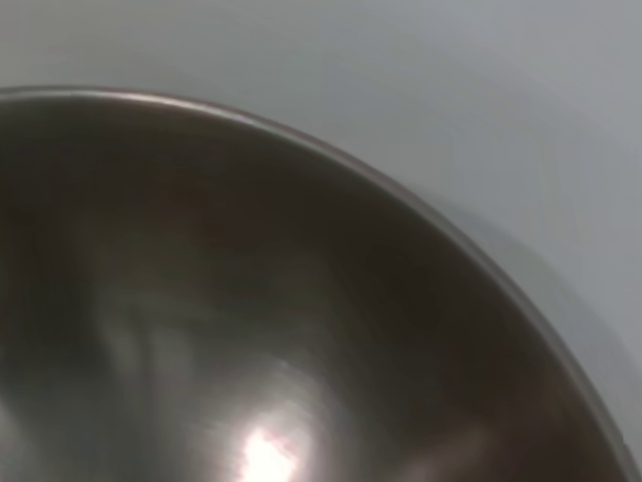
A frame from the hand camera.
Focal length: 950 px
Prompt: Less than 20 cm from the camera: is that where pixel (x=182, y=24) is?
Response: No.

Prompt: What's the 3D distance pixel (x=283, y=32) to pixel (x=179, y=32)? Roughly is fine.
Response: 3 cm.

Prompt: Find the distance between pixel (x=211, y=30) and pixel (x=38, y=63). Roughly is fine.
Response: 5 cm.

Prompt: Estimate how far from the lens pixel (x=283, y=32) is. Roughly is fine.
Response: 29 cm.

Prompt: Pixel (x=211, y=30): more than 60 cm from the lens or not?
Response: No.

